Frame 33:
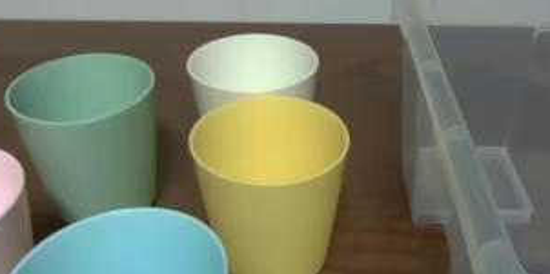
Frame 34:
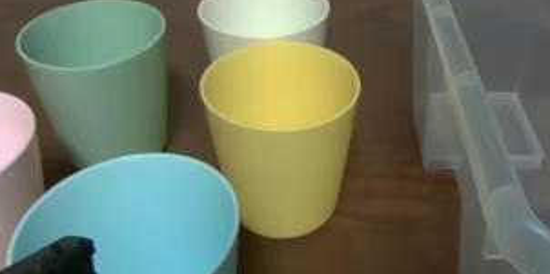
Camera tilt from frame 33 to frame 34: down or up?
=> Down
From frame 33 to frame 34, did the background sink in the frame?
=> No
